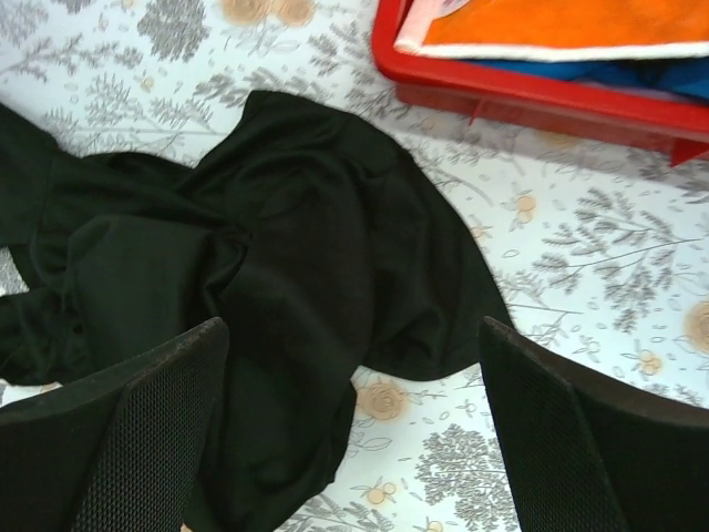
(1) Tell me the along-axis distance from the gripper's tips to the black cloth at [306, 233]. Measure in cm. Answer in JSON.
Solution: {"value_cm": 12.6}
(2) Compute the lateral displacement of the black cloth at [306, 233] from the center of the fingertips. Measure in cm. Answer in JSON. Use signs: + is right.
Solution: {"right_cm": -3.2}
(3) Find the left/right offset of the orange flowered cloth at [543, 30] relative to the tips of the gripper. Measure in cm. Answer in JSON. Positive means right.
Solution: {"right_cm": 10.7}
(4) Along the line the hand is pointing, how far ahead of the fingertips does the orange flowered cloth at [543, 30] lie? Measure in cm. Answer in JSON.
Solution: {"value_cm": 18.0}
